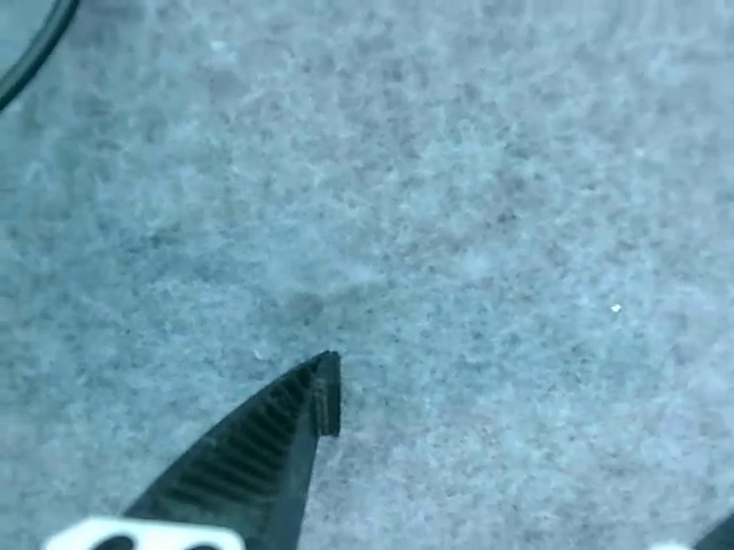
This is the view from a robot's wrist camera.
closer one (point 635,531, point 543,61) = point 543,61
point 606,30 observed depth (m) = 0.107
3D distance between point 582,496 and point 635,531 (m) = 0.017
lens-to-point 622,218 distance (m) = 0.114
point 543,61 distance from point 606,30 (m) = 0.014
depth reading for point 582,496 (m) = 0.126
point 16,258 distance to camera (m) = 0.112
